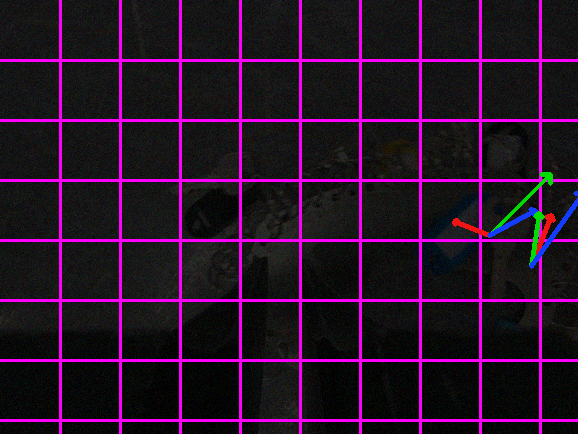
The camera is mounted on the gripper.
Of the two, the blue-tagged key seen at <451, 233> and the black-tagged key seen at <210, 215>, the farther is the black-tagged key.
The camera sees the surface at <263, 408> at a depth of 191 mm.
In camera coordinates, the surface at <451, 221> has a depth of 175 mm.
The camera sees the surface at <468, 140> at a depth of 186 mm.
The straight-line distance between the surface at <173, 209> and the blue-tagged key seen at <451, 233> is 152 mm.
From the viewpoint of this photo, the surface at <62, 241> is 215 mm away.
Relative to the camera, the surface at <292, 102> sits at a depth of 201 mm.
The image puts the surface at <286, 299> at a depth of 192 mm.
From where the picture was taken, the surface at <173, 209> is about 206 mm away.
